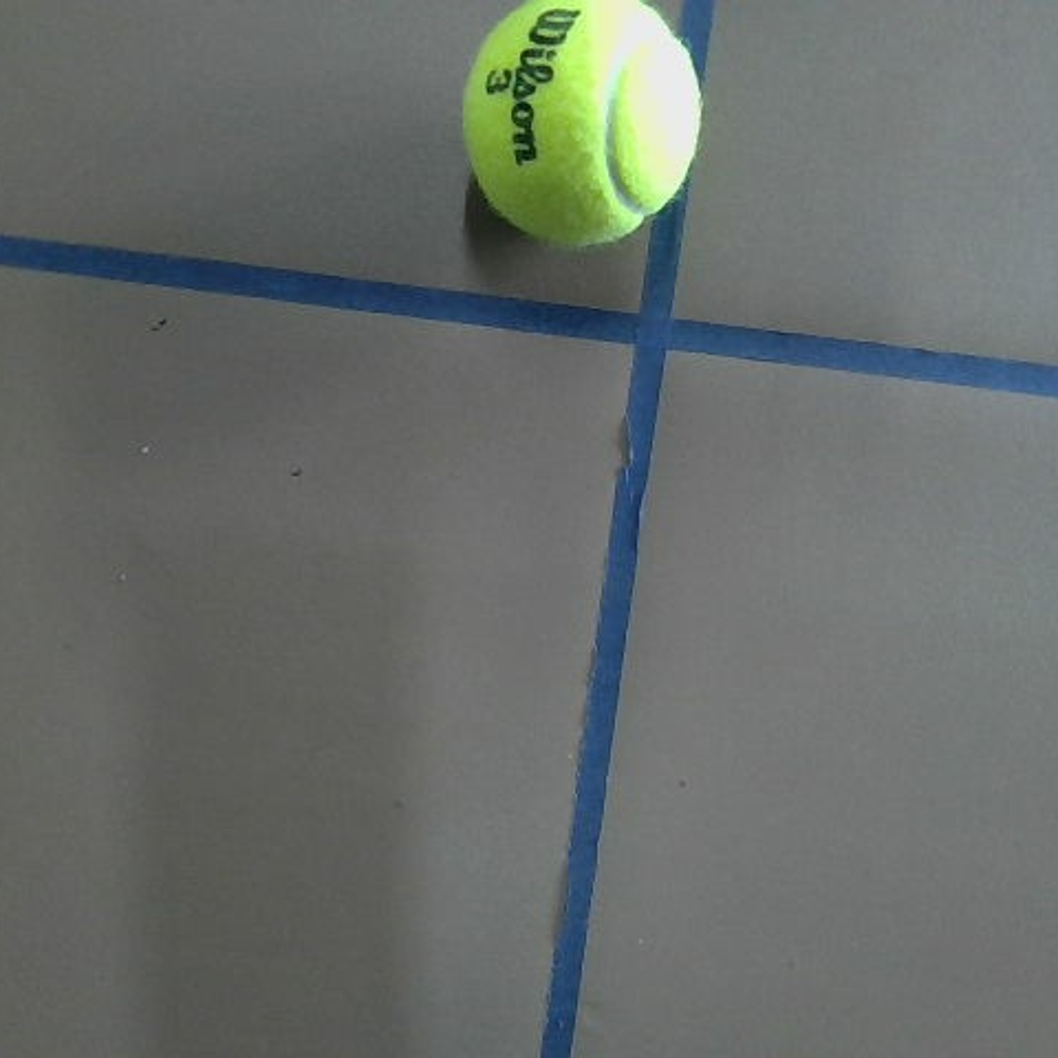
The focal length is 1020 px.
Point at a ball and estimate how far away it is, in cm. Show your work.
Location: (580, 89)
Edge pixels: (463, 123), (699, 123)
Size in the image = 699 - 463 = 236 px
Actual size ≈ 6.4 cm
Depth = focal length · actual size / size in the image = 1020 · 6.4 / 236 = 27.7 cm
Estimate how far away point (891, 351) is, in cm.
33.0
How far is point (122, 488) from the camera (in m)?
0.34
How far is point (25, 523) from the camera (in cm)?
33.6
